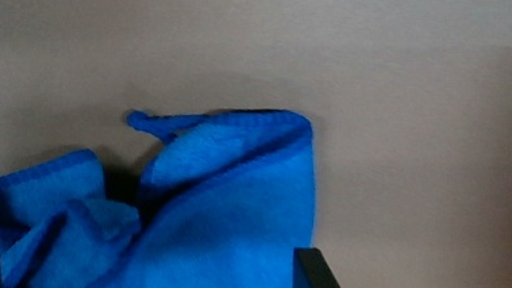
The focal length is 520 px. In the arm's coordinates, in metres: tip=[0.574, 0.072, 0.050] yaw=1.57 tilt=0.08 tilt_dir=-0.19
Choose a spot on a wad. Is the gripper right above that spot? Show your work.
Wad: pixel (151, 272)
Spot straight below the gripper: (154, 197)
Gap right in the image ≈ -0.001 m
Gap up in the image ≈ -0.023 m
Image right, in the arm's axes = (cos(yaw), sin(yaw)) = (cos(1.57), sin(1.57)) = (0.001, 1.000)
Image up, in the arm's axes = (-sin(yaw), cos(yaw)) = (-1.000, 0.001)
Move = gap right × image right + gap up × image up = -0.001 × (0.001, 1.000) + (-0.023) × (-1.000, 0.001) = (0.023, -0.001) m
New position = tip + move = (0.574, 0.072) + (0.023, -0.001) = (0.597, 0.071) m
Distance to move = √(0.023² + (-0.001)²) = 0.023 m
Lined up (within 0.02 m)? 0.023 ≥ 0.02, so no
